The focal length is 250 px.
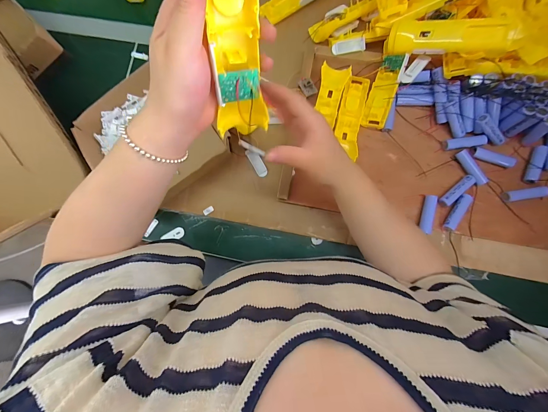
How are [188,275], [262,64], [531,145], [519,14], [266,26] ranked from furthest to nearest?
[531,145], [519,14], [188,275], [262,64], [266,26]

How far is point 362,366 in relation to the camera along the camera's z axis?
0.611 ft

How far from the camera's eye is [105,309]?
225mm

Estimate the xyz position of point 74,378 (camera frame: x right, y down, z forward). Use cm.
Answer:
(-13.9, 12.0, 17.8)

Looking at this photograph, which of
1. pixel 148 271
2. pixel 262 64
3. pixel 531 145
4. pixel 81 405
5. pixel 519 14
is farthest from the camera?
pixel 531 145

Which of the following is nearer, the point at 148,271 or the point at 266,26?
the point at 266,26

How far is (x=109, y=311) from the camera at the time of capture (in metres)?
0.226

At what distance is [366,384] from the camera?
0.576 feet

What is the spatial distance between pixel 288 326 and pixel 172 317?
120mm

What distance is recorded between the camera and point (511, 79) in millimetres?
392

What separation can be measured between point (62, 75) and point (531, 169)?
0.915 meters

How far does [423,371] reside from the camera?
18.2 cm

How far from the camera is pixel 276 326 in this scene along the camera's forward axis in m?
0.218

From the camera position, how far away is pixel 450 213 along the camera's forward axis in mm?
429

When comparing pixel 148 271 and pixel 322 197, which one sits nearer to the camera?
pixel 148 271

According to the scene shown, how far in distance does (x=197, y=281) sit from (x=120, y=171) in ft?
0.543

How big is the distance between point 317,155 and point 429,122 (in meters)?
0.312

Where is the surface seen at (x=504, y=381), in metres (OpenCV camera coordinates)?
(0.165, 0.125, 0.181)

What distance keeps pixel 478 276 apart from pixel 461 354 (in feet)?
1.046

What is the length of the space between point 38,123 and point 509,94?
84.7 centimetres

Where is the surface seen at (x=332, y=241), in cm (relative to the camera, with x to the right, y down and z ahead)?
(10.6, 6.5, 46.1)

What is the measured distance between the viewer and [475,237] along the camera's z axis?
43.1 centimetres

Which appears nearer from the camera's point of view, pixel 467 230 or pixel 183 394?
pixel 183 394
